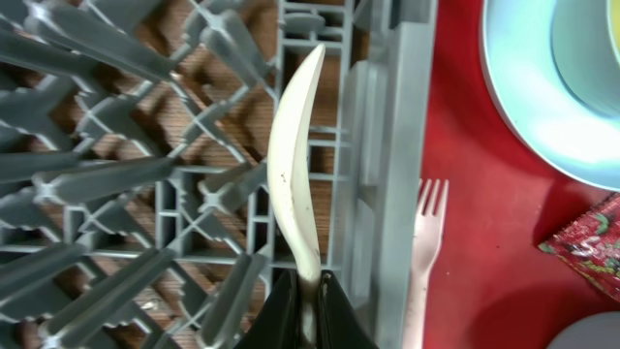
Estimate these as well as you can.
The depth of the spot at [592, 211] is 17.8 cm.
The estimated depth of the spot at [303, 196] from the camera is 9.5 cm.
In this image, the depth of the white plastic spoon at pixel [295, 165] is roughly 9.3 cm.
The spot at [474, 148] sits 18.9 cm from the camera.
